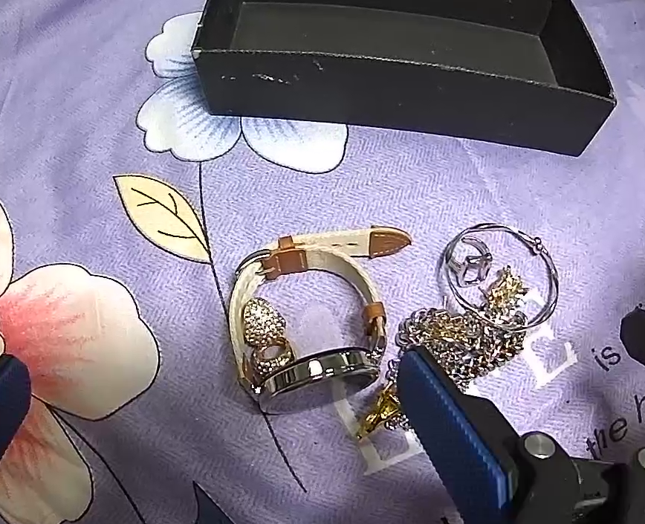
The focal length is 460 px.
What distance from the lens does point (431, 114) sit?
0.643 feet

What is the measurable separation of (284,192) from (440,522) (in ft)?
0.481

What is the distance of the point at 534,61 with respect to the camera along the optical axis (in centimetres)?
23.3

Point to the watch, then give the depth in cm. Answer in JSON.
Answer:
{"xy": [308, 317], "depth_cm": 17.2}

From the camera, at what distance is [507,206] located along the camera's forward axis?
0.195 metres

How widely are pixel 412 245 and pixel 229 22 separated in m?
0.149

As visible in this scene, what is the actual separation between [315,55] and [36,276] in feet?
0.492

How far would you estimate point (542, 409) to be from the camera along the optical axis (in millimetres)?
160

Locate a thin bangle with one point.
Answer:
(505, 273)

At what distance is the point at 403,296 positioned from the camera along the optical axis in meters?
0.178

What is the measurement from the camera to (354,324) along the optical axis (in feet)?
0.566

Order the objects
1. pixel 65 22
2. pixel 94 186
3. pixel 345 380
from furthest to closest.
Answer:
pixel 65 22 → pixel 94 186 → pixel 345 380

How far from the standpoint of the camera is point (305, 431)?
0.155m

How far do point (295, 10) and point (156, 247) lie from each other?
16.2 cm

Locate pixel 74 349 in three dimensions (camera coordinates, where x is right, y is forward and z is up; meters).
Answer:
(-0.094, 0.156, -0.036)

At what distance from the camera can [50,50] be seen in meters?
0.215

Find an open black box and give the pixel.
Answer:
(401, 50)

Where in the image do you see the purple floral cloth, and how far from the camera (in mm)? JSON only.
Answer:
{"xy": [38, 109], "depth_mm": 201}

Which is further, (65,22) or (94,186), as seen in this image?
(65,22)

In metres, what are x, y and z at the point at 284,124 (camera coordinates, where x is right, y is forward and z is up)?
(-0.017, 0.207, 0.064)

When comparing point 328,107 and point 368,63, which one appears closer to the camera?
point 368,63

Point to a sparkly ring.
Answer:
(267,328)
